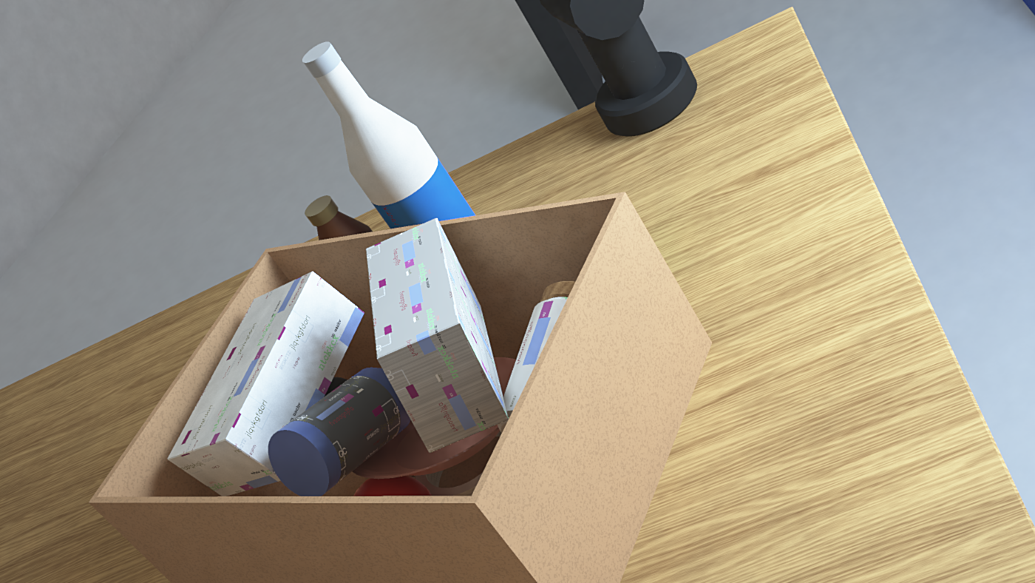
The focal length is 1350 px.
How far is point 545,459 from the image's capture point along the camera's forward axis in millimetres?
926

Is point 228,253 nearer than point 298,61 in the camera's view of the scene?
Yes

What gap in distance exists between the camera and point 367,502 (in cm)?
91.4

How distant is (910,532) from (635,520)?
0.208 metres

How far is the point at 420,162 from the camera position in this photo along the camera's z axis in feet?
4.116

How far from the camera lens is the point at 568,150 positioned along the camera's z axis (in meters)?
1.488

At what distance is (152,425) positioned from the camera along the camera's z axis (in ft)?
3.762

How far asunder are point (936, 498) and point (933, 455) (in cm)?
3.8

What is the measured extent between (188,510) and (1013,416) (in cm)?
130.7

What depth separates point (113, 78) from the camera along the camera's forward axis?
4.746 metres

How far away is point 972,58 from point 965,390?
5.933ft

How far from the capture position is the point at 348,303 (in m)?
1.174

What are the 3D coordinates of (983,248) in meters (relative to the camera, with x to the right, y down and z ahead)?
(0.760, -0.071, 2.203)

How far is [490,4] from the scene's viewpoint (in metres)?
3.967

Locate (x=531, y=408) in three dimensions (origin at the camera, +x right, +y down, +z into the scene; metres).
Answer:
(0.009, 0.080, 0.917)

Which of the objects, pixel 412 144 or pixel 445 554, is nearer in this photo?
pixel 445 554

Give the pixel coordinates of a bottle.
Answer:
[337, 433]

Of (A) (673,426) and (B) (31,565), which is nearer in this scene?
(A) (673,426)
